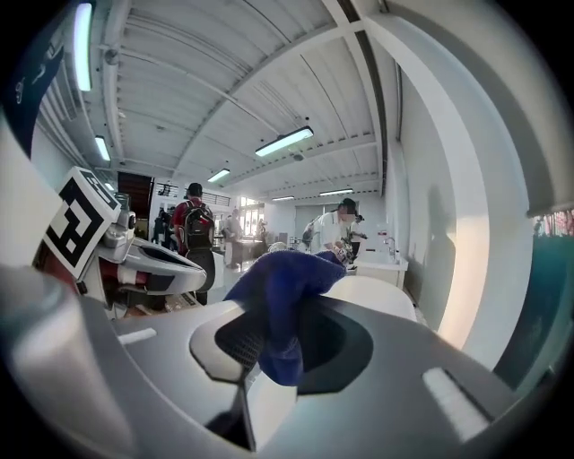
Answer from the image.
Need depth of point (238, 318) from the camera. Roughly 6 centimeters
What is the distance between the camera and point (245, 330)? Roughly 7 centimeters
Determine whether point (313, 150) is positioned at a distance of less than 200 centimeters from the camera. No
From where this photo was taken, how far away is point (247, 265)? Roughly 338 centimeters
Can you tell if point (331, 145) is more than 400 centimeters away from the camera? No
